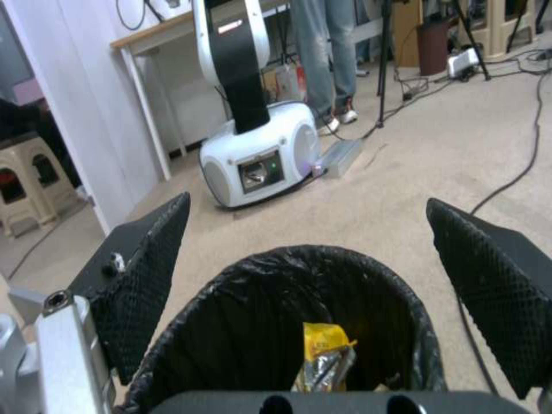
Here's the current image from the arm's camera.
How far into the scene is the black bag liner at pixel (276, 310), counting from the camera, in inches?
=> 12.5 inches
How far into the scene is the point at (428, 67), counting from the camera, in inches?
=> 72.2 inches
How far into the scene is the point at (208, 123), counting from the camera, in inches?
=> 88.1 inches
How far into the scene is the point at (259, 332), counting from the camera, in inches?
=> 12.8 inches
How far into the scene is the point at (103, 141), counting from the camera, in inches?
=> 56.8 inches
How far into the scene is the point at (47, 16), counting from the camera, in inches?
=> 49.6 inches
